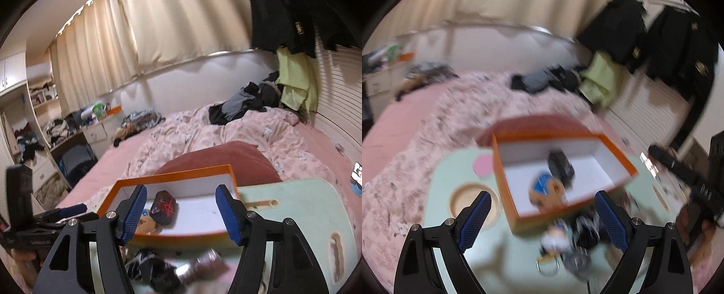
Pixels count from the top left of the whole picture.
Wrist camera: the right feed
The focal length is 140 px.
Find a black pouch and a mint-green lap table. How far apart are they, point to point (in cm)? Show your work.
Black pouch: at (561, 168), depth ≈ 22.8 cm
Mint-green lap table: at (452, 163), depth ≈ 21.1 cm
Difference in the image plane ≈ 19.2 cm
Depth difference = 22.8 - 21.1 = 1.7 cm
Total distance = √(difference in the image plane² + depth difference²) = √(19.2² + 1.7²) = 19.3 cm
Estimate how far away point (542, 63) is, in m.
1.189
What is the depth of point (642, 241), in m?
0.047
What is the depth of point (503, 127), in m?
0.338
